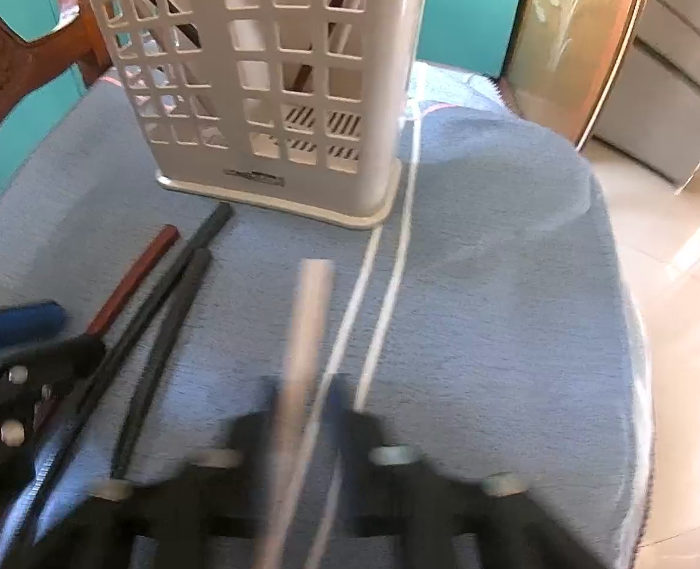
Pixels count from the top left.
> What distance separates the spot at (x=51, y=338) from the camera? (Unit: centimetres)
12.3 centimetres.
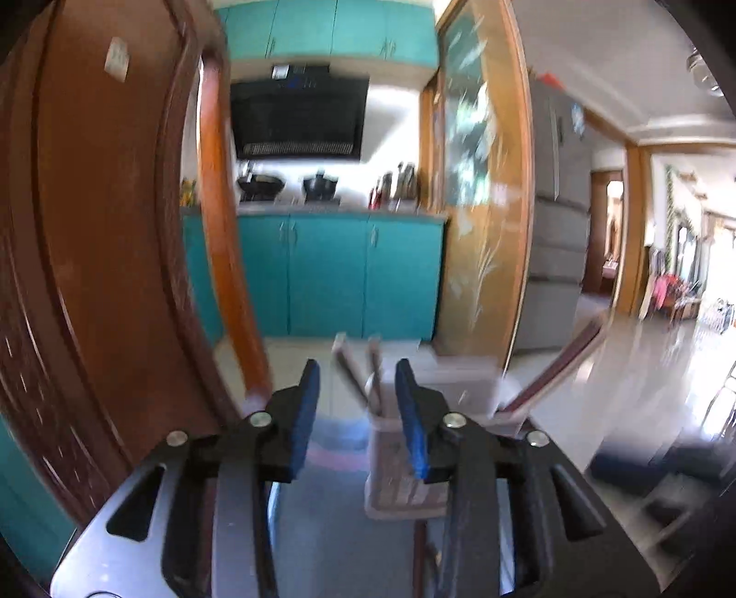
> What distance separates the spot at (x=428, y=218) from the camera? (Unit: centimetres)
145.2 centimetres.
